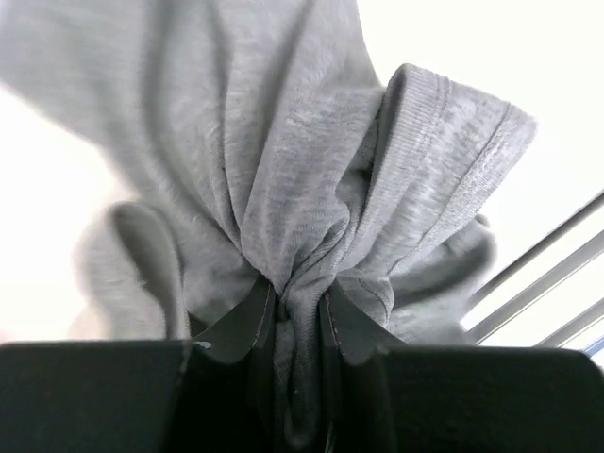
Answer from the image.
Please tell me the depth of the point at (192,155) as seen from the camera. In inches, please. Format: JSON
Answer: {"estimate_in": 5.9}
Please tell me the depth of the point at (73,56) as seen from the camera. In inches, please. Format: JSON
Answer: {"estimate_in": 5.7}
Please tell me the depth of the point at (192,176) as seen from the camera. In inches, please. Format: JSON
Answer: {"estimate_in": 5.9}
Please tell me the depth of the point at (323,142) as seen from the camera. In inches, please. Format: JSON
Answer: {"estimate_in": 4.9}
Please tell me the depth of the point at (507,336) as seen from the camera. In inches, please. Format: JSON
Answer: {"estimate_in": 7.4}
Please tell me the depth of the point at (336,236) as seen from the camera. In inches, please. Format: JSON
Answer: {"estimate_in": 4.6}
